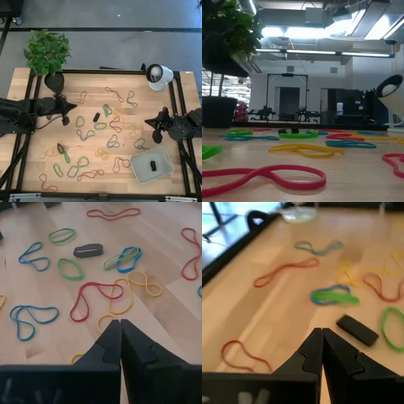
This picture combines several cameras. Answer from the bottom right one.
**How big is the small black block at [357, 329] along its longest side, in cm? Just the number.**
5.7

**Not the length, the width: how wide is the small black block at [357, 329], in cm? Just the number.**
2.2

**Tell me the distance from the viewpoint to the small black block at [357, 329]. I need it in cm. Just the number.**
25.2

